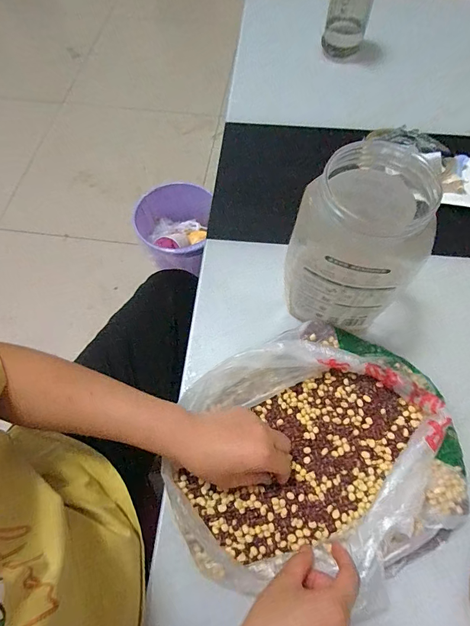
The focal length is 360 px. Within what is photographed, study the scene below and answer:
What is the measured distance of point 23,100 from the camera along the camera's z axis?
4.816 feet

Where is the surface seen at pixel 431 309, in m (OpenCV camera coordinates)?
(0.279, -0.005, 0.514)

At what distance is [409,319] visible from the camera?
509 mm

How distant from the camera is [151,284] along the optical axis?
0.61 m

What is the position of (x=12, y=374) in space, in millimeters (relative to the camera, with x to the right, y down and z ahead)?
(-204, 57, 332)

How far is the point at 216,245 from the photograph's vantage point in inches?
22.70

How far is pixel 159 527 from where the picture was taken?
1.325ft

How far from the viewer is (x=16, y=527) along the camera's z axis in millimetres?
272

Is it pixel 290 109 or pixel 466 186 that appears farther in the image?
pixel 290 109

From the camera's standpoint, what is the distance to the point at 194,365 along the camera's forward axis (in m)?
0.48

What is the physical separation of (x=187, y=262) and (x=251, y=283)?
30.7 cm

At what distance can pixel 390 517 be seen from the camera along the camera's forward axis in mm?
347

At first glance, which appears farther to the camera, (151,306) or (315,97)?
(315,97)

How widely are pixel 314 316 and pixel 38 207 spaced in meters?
1.14

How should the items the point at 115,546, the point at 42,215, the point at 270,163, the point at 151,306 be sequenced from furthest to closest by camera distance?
the point at 42,215 → the point at 270,163 → the point at 151,306 → the point at 115,546

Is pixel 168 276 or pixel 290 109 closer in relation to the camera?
pixel 168 276

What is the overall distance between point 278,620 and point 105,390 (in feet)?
0.79

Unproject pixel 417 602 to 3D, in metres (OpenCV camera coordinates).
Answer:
(0.189, 0.300, 0.377)

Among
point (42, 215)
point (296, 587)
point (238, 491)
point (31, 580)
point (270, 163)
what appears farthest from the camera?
point (42, 215)

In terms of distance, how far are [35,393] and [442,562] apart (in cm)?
45.3

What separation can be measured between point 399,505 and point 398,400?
0.368 feet

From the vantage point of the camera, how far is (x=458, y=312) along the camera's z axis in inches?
20.38

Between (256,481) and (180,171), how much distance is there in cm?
109.1
